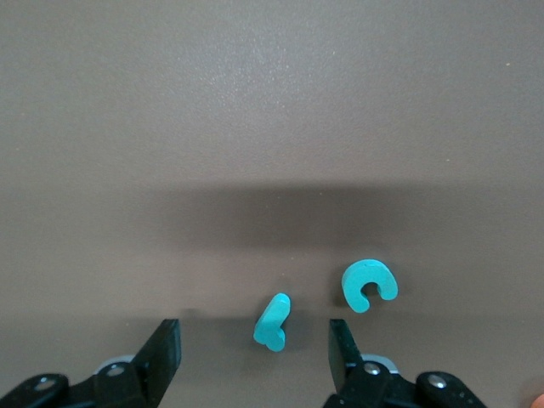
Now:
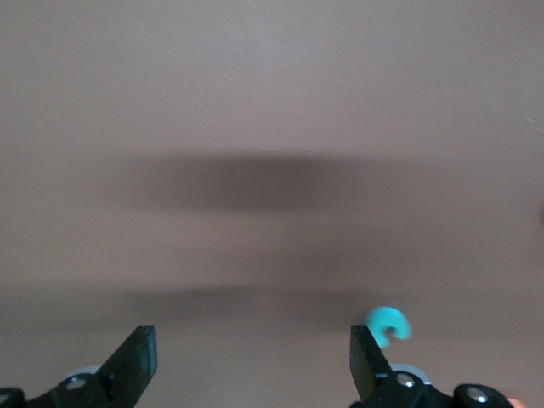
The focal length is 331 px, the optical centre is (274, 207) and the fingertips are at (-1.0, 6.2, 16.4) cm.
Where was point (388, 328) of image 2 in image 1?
[370, 286]
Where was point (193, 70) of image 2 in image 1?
out of view
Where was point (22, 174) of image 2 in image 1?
out of view
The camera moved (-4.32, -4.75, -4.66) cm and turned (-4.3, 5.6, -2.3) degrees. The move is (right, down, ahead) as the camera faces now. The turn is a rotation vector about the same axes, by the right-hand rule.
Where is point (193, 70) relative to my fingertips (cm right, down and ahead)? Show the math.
Match in image 1: out of view, so can't triangulate
Depth by eye: about 16.7 cm
Right of the camera = (x - centre x) * depth / focal length = (193 - 274) * 16.7 / 331 = -4.1 cm
Down from the camera = (y - centre y) * depth / focal length = (70 - 207) * 16.7 / 331 = -6.9 cm
Offset = (right, down, depth) - fingertips = (-4.1, -6.9, 16.7) - (-1.0, 6.2, 16.4) = (-3.1, -13.1, 0.3) cm
Would the fingertips close on that exact spot? no
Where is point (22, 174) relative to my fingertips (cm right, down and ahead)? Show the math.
Match in image 1: out of view, so can't triangulate
Depth by eye: about 17.7 cm
Right of the camera: about -13.7 cm
Down from the camera: about -1.8 cm
Offset = (right, down, depth) - fingertips = (-13.7, -1.8, 17.7) - (-1.0, 6.2, 16.4) = (-12.7, -8.0, 1.3) cm
Would the fingertips close on that exact spot? no
